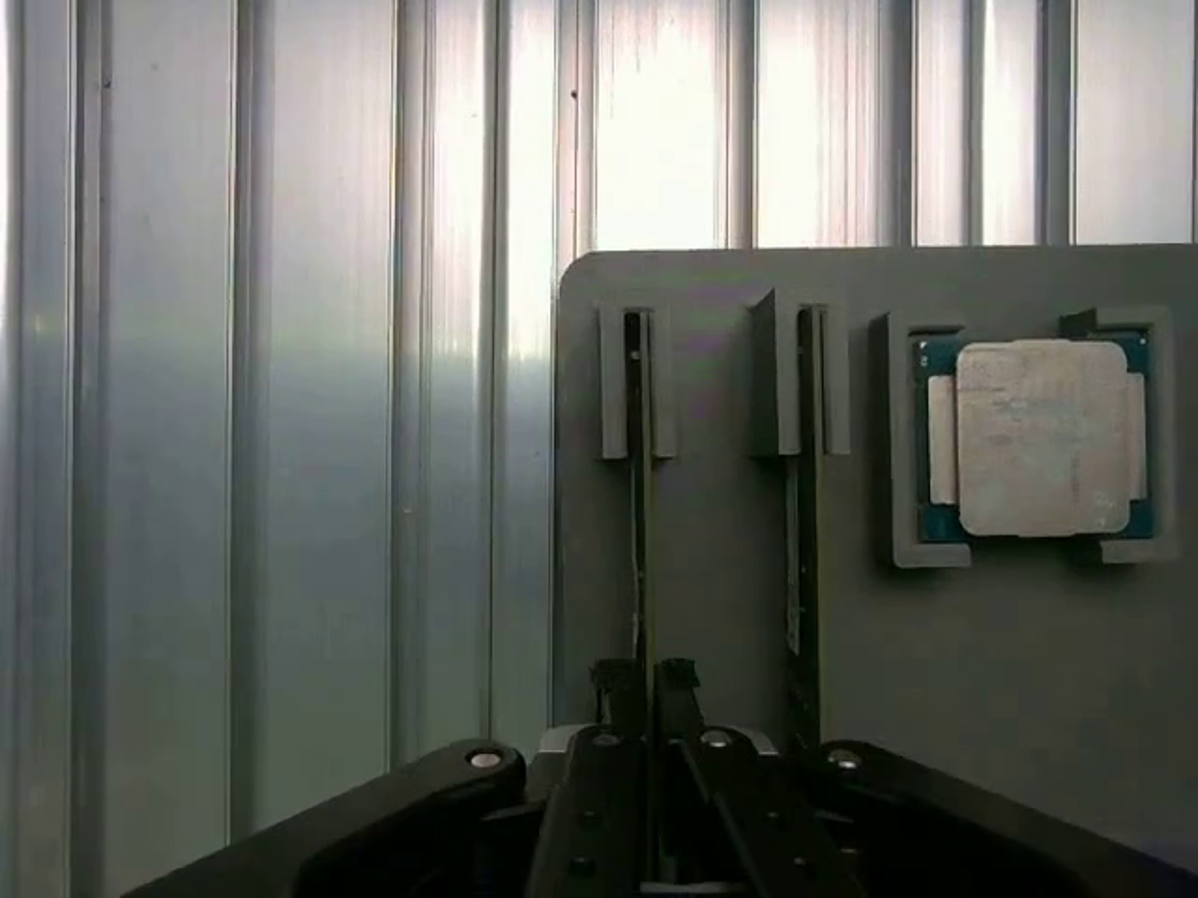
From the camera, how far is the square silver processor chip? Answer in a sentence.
Measured from the camera, the square silver processor chip is 160 millimetres away.
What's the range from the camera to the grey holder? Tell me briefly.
The grey holder sits 173 millimetres from the camera.
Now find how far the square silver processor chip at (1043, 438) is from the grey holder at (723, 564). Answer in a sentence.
The real-world distance between the grey holder and the square silver processor chip is approximately 75 millimetres.
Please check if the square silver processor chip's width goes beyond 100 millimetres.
Nope.
